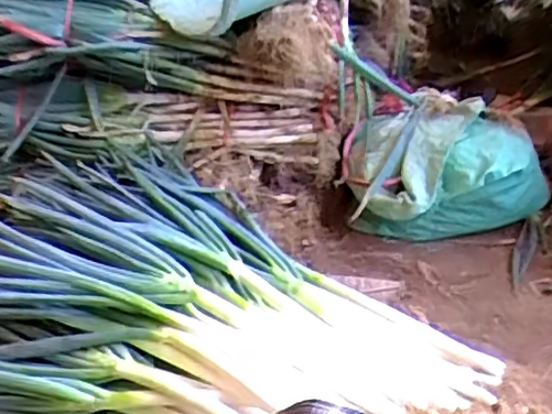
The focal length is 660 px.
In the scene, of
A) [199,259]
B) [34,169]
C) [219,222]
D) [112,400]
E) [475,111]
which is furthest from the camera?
[475,111]

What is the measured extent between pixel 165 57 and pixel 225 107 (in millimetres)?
157

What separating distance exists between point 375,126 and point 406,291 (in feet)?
1.188

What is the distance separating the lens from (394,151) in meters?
1.349

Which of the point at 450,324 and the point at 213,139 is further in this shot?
the point at 213,139

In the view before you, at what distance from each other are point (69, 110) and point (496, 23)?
2010 mm

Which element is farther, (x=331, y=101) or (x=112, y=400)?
(x=331, y=101)

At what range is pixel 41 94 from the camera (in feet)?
4.352

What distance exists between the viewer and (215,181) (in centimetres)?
126.7

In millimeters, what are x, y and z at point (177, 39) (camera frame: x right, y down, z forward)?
(-191, -327, 1276)

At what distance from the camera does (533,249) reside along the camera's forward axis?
1.383 m

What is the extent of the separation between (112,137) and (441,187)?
660 millimetres

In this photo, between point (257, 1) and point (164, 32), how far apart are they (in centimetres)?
20.4

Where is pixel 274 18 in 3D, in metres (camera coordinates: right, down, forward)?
(-0.002, -0.358, 1.244)

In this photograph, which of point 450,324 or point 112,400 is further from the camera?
point 450,324

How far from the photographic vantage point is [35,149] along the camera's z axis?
1297mm

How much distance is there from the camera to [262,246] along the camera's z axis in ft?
3.764

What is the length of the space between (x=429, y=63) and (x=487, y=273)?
46.79 inches

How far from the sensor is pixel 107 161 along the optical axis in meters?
1.263

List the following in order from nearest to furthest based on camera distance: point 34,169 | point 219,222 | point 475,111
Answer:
1. point 219,222
2. point 34,169
3. point 475,111

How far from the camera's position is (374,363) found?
96.2 centimetres

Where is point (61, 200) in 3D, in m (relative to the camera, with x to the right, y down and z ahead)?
(-0.376, -0.011, 1.146)

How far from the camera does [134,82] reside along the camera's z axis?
1291 millimetres
